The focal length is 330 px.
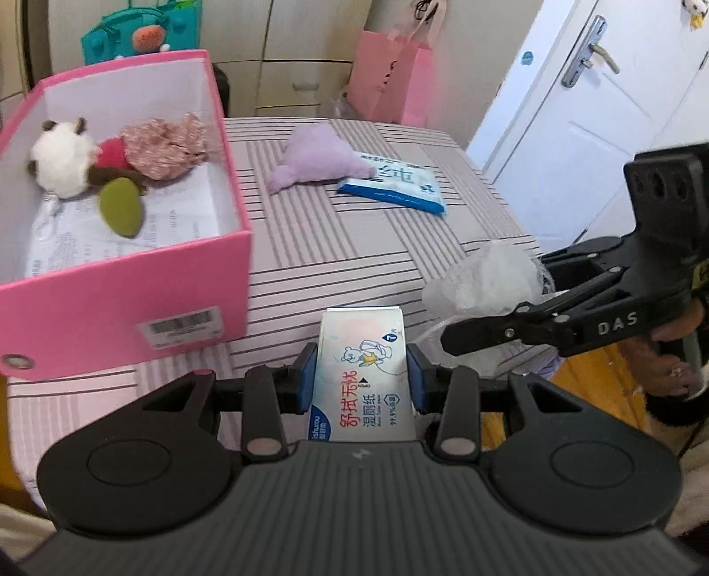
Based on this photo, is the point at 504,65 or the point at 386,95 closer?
the point at 504,65

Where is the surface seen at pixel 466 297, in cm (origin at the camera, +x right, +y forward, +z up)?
(5.6, 16.5, -1.2)

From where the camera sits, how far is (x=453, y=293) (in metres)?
0.169

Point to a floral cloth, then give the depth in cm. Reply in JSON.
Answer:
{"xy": [163, 148], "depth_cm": 26.1}

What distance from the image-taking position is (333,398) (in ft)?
0.425

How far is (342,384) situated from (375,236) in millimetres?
208

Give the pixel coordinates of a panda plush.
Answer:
(66, 160)

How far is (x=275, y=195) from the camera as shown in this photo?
1.047 ft

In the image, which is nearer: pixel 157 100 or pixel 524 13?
pixel 157 100

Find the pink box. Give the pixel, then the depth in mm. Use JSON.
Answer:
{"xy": [132, 292], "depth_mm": 130}

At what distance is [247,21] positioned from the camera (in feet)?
2.454

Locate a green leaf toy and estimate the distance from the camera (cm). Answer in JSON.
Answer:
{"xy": [121, 208], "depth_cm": 21.9}

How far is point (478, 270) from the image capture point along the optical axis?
16.9cm

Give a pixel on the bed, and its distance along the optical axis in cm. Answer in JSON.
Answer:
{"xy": [336, 239], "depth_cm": 30.6}

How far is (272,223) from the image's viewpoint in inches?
11.65

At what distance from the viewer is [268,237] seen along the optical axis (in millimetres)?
285

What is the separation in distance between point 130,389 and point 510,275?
0.814 ft

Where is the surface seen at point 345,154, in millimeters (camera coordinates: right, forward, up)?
(-13, 333, 125)

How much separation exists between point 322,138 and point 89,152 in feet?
0.816

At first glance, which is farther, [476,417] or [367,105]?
[367,105]

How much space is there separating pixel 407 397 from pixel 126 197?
26.0 centimetres

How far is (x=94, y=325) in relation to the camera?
13.3 centimetres

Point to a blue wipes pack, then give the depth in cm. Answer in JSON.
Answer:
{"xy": [394, 181], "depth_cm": 34.9}
